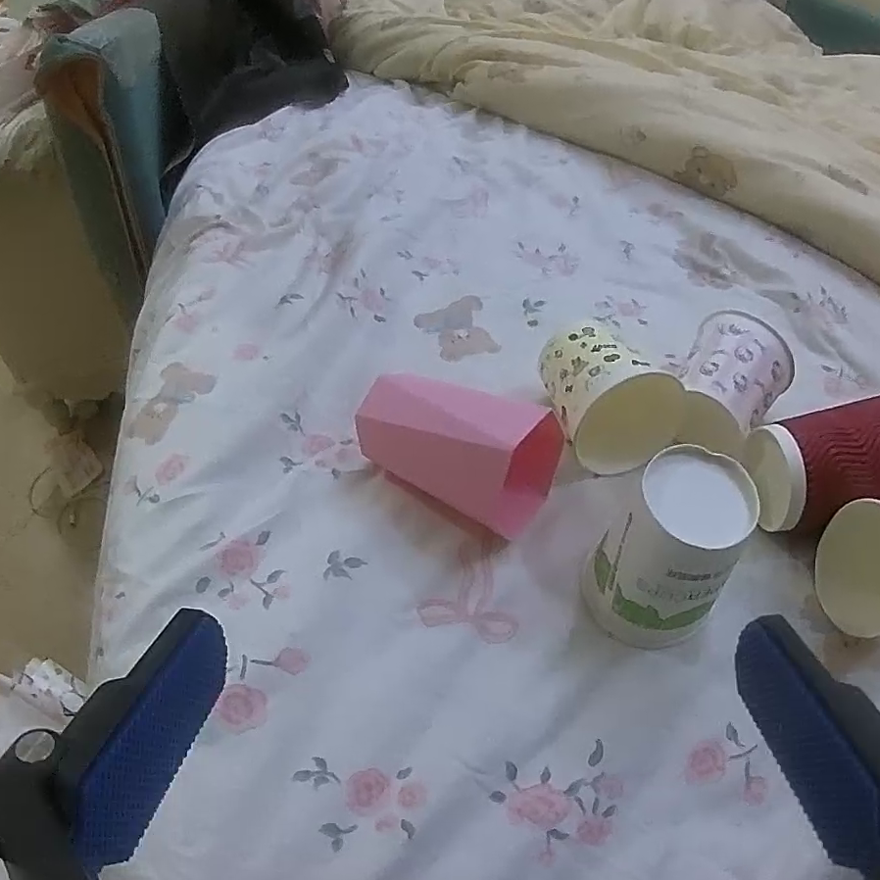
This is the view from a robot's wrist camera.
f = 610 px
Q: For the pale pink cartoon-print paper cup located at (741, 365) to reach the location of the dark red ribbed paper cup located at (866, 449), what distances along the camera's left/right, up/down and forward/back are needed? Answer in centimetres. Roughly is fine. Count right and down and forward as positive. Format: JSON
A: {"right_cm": 6, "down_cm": 5, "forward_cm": -5}
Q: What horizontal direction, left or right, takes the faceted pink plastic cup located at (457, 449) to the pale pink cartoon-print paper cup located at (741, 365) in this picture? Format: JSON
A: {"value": "right"}
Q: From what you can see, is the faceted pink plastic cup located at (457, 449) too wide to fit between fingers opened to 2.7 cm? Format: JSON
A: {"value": true}
